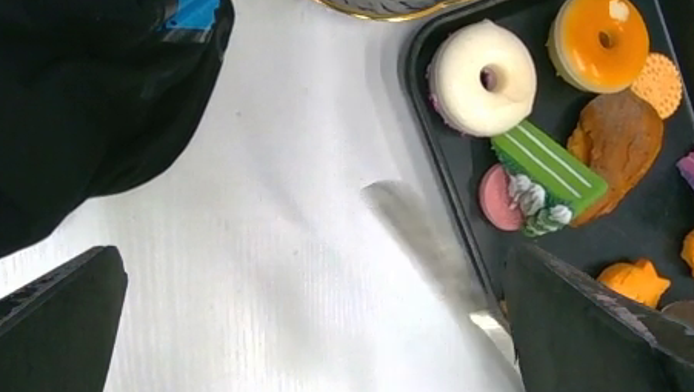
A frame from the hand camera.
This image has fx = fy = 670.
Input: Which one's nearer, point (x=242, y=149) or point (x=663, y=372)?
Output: point (x=663, y=372)
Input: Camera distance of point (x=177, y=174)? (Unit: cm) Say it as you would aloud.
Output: thirty-seven centimetres
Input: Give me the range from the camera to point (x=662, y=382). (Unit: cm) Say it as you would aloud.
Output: eight centimetres
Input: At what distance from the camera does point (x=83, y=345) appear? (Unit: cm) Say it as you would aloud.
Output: twelve centimetres
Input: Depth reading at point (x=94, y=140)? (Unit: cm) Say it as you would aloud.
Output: thirty centimetres
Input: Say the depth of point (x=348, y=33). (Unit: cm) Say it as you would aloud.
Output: forty centimetres
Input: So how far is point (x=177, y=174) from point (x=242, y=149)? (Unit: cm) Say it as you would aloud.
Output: four centimetres
